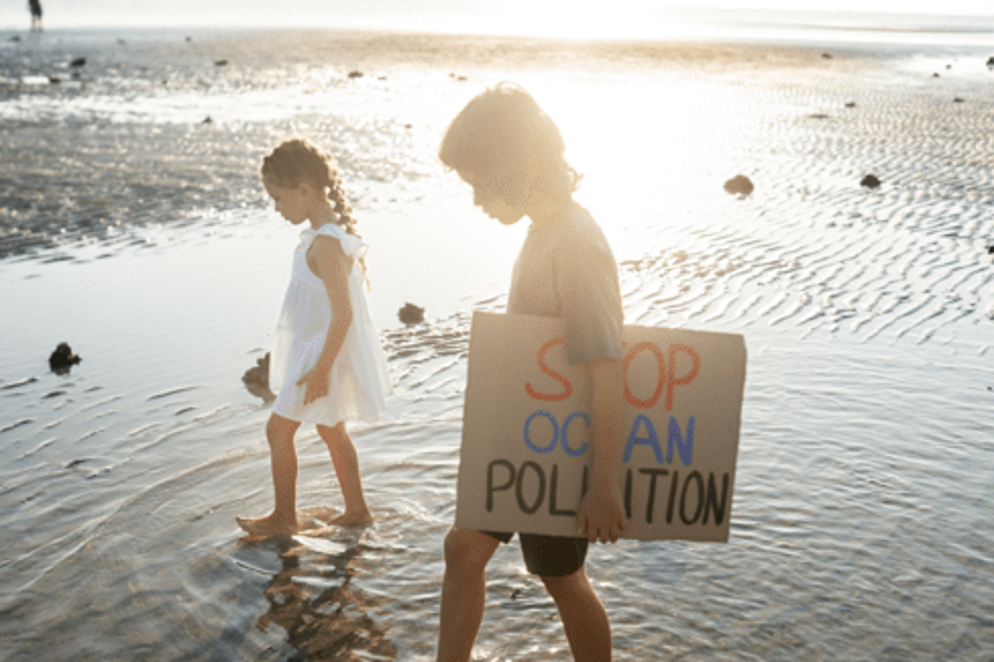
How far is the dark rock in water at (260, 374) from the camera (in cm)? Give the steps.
Edges: (265, 353), (270, 401)
Physical span ≈ 33.0 cm
Span in the image = √((270 - 265)² + (401 - 353)²) = 48 px
Focal length ≈ 960 px
Distance from the camera = focal length × physical span / span in the image = 960 × 33.0 / 48 = 660.0 cm
